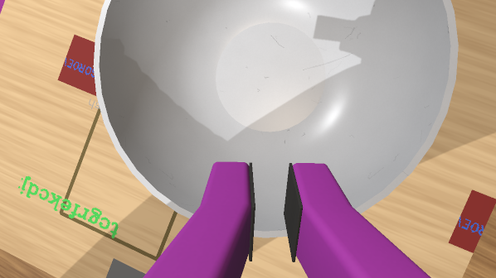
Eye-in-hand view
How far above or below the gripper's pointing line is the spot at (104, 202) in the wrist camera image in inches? 4 down
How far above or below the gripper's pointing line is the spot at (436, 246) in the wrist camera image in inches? 4 down
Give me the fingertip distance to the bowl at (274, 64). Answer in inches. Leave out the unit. 6
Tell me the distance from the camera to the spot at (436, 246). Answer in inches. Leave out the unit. 8
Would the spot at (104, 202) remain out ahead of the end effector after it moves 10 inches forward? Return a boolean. False
